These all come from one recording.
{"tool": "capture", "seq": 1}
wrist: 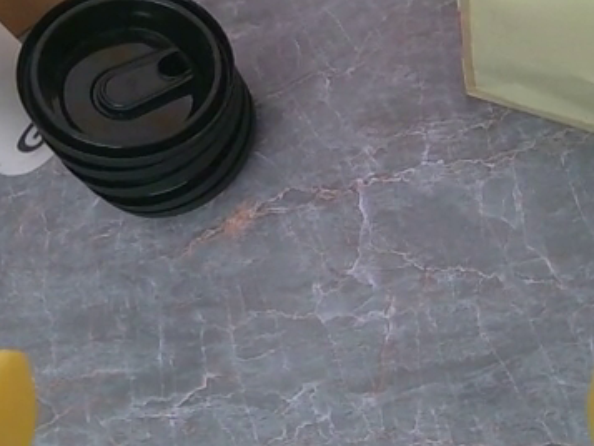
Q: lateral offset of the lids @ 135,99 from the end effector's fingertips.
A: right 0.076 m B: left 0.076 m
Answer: B: left 0.076 m
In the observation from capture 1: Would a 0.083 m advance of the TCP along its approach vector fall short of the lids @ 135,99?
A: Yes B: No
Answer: A: Yes
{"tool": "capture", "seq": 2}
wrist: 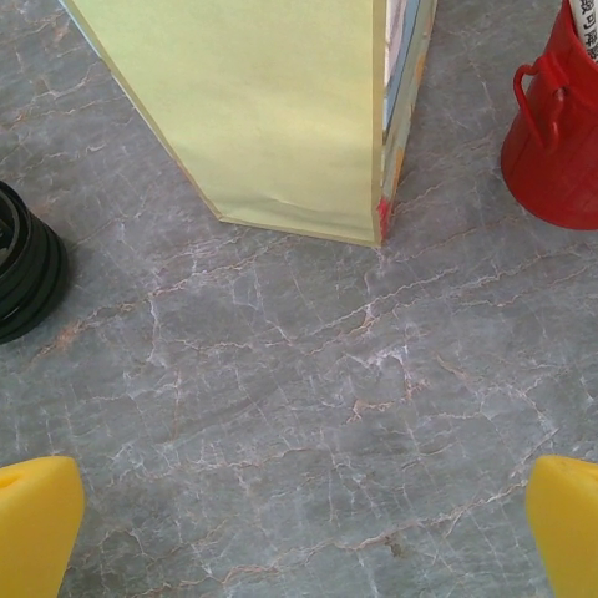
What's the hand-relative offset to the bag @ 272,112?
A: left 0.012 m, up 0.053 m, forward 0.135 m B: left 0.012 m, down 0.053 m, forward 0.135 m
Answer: A: left 0.012 m, up 0.053 m, forward 0.135 m
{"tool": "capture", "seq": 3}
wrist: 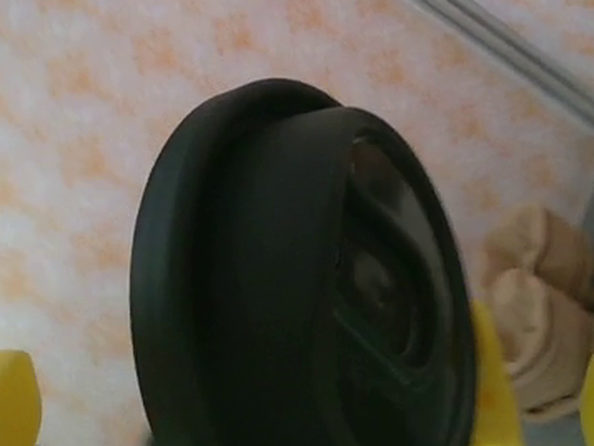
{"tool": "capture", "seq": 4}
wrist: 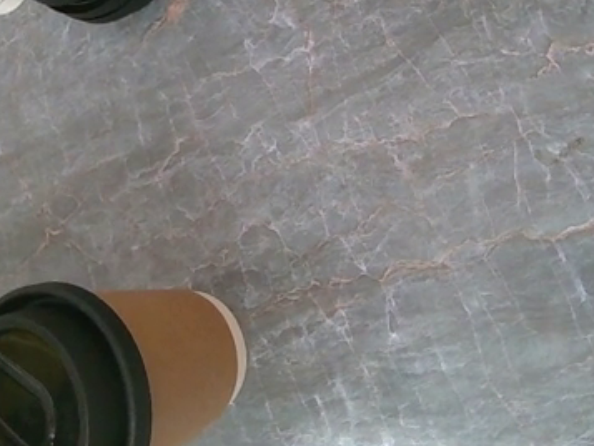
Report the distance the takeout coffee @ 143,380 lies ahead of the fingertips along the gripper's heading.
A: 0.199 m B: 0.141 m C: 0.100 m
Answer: C: 0.100 m
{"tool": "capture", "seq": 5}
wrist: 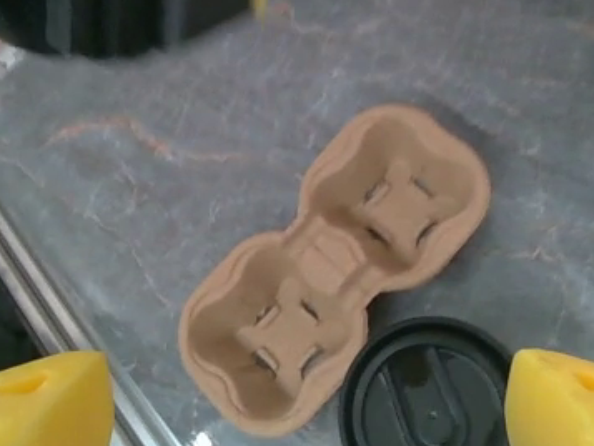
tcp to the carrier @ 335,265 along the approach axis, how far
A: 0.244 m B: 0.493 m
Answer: A: 0.244 m
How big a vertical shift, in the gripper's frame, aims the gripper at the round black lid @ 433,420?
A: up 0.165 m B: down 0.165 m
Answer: B: down 0.165 m
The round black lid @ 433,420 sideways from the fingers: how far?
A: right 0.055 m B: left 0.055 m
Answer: A: right 0.055 m
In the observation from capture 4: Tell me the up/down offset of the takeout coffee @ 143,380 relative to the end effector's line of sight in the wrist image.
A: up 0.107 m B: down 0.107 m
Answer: B: down 0.107 m
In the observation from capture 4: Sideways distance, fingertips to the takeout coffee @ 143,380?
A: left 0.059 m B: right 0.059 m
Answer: A: left 0.059 m
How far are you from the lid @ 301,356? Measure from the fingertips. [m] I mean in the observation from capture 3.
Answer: 0.010 m
